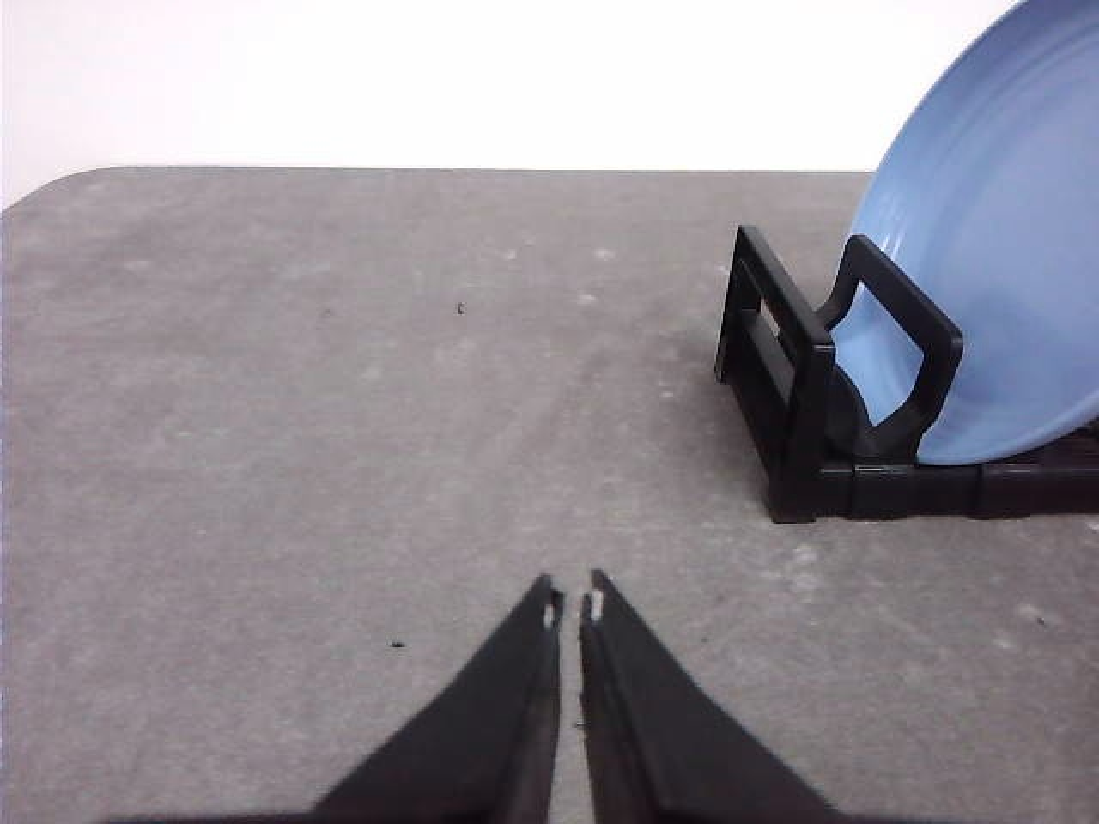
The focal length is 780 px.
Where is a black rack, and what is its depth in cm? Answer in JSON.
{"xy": [833, 464], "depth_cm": 30.9}
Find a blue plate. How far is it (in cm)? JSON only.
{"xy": [983, 196], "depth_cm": 35.6}
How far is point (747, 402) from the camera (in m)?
0.368
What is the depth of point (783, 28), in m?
0.641
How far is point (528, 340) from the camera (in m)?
0.433
